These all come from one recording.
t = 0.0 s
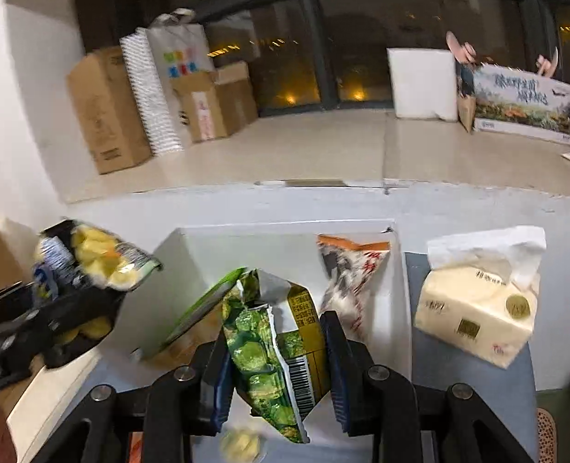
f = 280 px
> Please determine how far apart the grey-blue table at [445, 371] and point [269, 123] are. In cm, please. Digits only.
77.3
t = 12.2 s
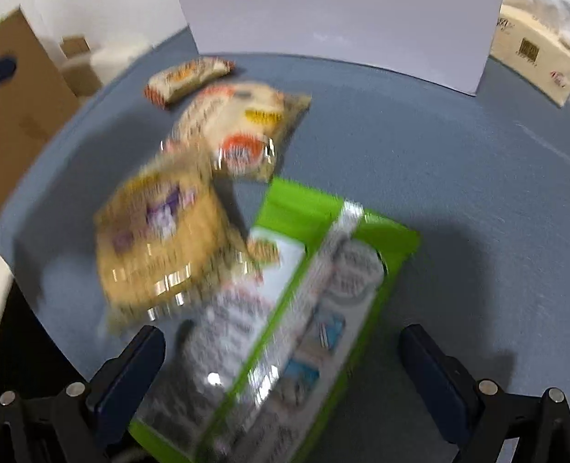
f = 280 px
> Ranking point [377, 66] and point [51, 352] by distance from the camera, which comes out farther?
point [377, 66]
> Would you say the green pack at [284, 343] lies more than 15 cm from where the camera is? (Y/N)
N
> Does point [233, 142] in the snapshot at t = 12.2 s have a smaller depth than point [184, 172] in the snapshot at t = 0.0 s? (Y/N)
Y
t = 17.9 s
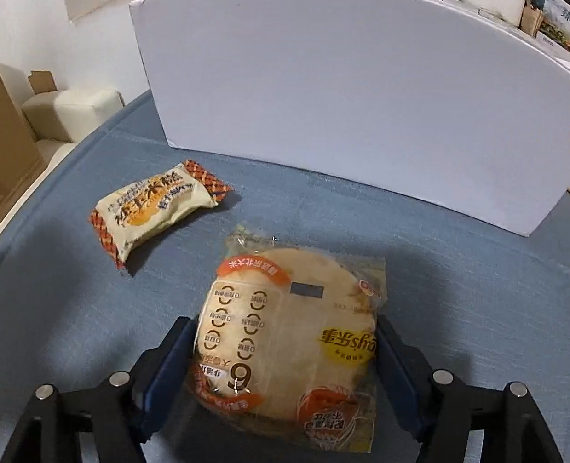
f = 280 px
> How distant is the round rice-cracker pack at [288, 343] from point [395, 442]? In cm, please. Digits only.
6.8
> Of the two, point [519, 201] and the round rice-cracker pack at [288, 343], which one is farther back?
point [519, 201]
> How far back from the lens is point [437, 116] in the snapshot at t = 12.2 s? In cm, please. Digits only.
17.4
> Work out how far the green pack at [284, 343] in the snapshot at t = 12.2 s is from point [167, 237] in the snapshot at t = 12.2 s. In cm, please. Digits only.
7.1
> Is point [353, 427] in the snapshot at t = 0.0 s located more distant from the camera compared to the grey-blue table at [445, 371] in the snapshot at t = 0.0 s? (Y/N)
N
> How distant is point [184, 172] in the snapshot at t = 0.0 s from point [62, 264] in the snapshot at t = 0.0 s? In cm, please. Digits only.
45.9
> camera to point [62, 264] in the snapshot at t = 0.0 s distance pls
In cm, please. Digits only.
13.9
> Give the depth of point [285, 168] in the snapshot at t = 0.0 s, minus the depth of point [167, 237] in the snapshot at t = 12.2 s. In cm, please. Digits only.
33.2
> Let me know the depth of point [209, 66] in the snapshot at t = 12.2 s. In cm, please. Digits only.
20.9
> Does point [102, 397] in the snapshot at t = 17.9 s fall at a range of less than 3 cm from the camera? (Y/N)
N
